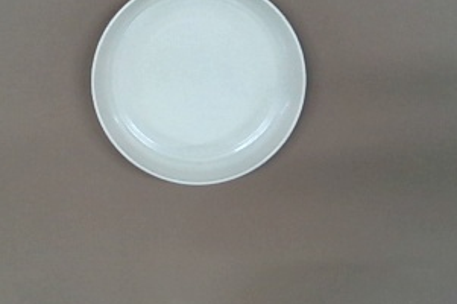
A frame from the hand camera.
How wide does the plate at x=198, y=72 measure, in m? That'd be about 0.198 meters.
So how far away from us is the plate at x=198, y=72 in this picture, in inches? 22.1 inches, roughly.
